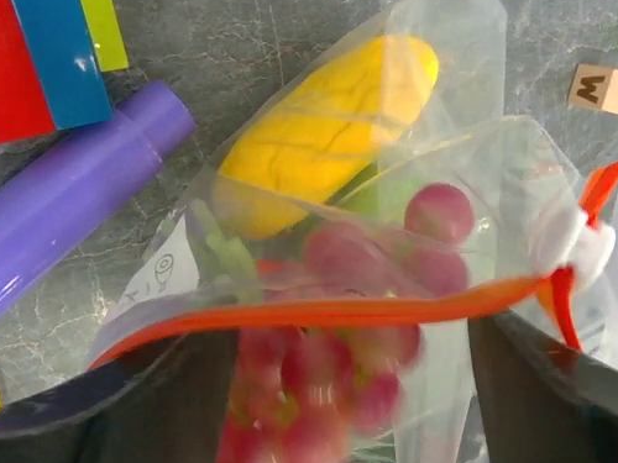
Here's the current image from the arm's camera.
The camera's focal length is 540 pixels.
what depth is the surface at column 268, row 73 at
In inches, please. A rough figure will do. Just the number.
10
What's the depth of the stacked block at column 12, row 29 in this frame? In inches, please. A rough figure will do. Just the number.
7
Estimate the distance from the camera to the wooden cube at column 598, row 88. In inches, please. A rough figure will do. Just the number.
14
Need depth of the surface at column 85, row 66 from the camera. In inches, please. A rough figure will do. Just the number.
7
